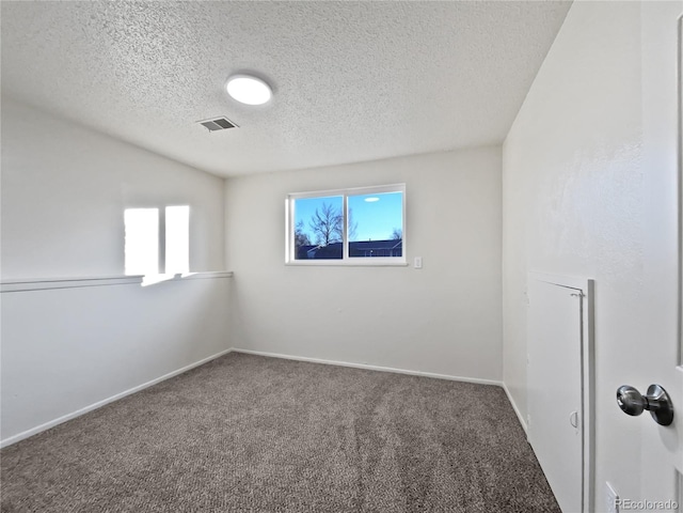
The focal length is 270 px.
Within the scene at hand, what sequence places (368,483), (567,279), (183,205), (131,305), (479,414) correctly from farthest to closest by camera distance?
(183,205) > (131,305) > (479,414) > (368,483) > (567,279)

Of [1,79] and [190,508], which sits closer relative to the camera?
[190,508]

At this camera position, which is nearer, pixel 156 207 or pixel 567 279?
pixel 567 279

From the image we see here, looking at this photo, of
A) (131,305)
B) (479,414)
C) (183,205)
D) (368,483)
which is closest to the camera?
(368,483)

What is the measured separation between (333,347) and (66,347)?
2.37 metres

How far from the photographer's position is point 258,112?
209cm

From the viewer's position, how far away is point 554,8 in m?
1.24

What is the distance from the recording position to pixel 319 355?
3330 millimetres

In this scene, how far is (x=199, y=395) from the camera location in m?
2.49

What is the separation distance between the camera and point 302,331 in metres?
3.40

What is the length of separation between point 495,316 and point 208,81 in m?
3.09

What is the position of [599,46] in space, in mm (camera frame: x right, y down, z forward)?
(952, -775, 1008)

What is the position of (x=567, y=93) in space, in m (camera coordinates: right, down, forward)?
(1.05, -0.76, 1.27)

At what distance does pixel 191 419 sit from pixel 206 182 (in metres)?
2.68

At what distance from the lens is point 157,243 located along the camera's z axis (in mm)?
2898

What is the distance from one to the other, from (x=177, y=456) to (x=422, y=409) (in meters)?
1.76

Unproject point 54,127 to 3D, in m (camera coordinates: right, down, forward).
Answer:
(-2.21, -0.99, 2.11)

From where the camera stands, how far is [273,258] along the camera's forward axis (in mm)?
3543

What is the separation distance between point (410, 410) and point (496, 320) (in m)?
1.27

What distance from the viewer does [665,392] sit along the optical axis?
1.73ft

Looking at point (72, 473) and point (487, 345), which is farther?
point (487, 345)

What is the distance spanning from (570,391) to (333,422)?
1.53m

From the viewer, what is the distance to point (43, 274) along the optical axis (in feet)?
6.68
